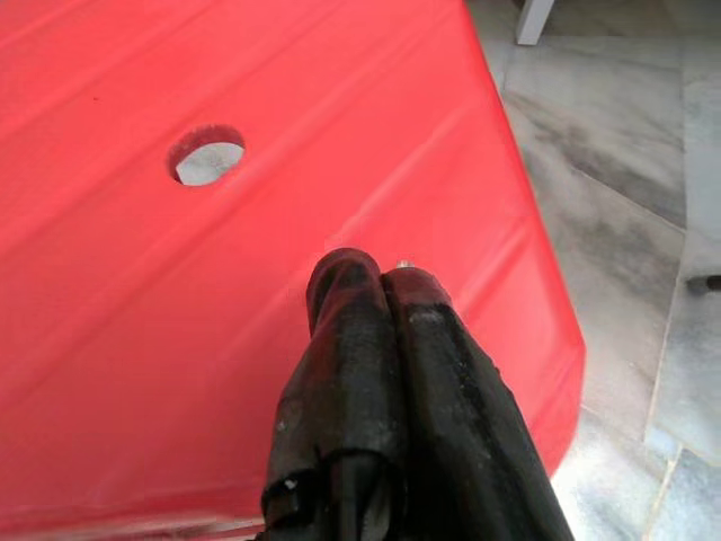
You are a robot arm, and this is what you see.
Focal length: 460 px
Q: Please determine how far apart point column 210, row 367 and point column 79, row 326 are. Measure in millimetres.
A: 44
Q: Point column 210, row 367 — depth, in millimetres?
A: 140
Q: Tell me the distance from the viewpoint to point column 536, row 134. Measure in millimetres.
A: 771
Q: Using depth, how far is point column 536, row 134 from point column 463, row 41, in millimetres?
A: 619
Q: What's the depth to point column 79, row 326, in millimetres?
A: 143
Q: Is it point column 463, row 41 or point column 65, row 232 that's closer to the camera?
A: point column 65, row 232
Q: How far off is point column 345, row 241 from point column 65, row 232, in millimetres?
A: 98
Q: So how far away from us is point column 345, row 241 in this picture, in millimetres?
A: 158
